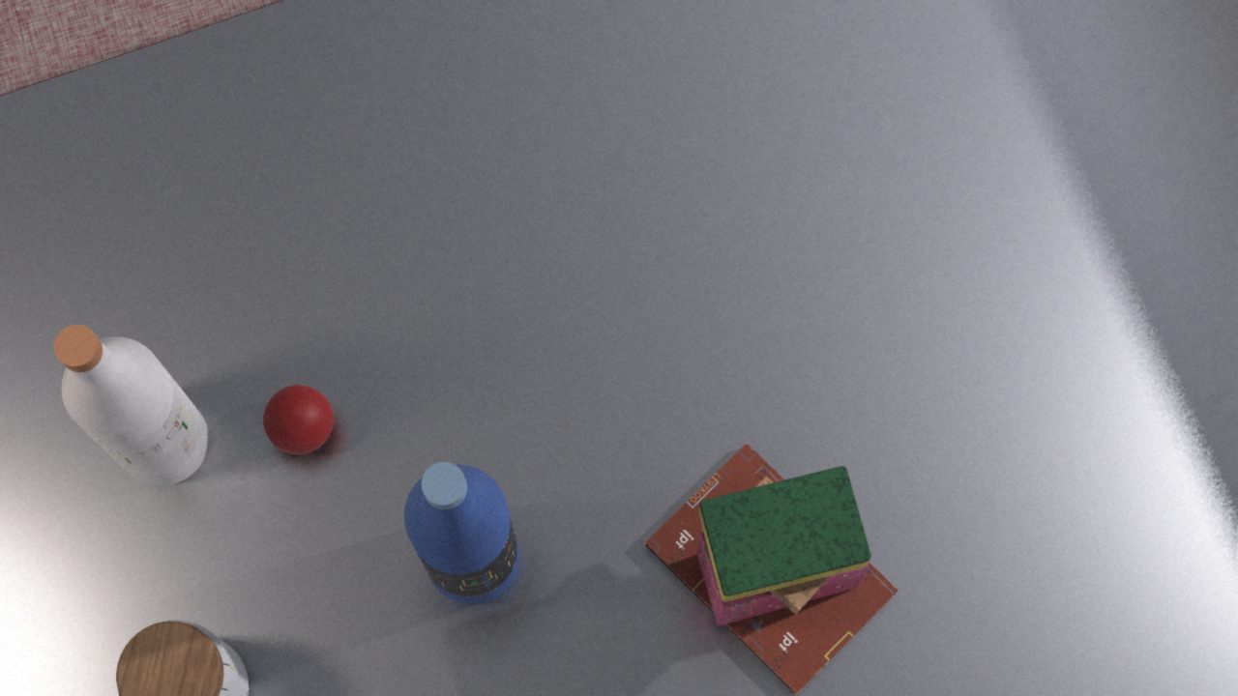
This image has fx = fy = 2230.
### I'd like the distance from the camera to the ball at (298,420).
178 centimetres

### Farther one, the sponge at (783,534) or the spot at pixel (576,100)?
the spot at pixel (576,100)

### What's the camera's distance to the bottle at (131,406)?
163 centimetres

